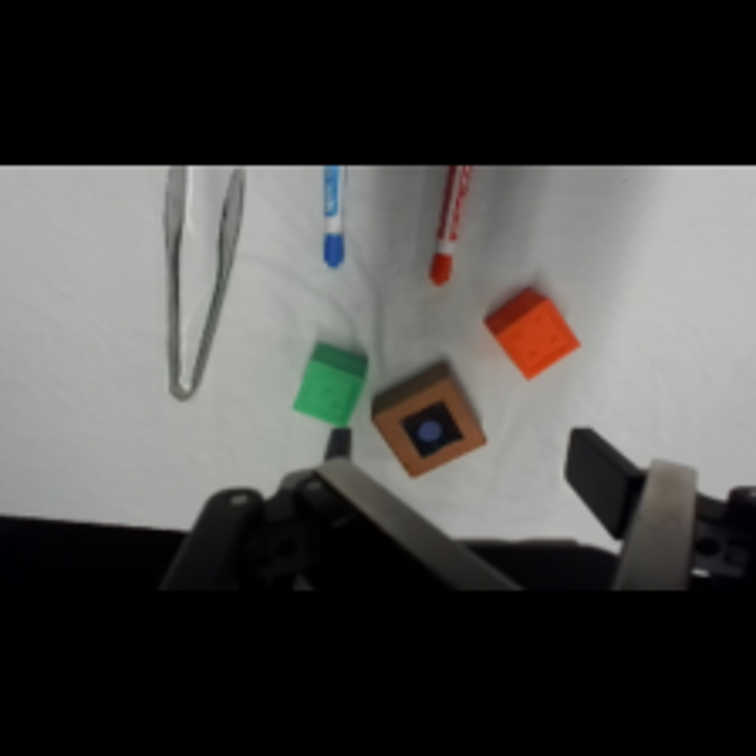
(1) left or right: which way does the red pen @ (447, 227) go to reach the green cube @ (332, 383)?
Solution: left
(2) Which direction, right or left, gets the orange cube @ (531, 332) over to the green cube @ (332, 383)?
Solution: left
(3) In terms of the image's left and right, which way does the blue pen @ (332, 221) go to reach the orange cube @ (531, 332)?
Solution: right
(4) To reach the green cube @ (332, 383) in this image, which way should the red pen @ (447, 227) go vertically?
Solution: down
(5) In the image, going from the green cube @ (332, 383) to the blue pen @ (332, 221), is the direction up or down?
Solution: up
